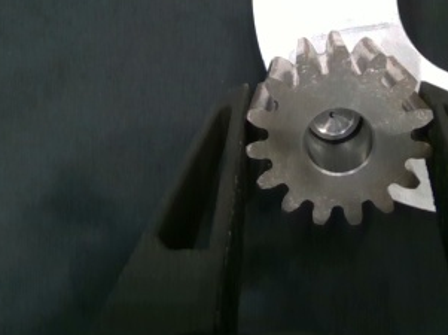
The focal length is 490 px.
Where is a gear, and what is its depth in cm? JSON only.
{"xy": [362, 142], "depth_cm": 11.2}
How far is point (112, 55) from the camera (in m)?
0.164
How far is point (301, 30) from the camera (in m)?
0.146
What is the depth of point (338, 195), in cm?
11.0
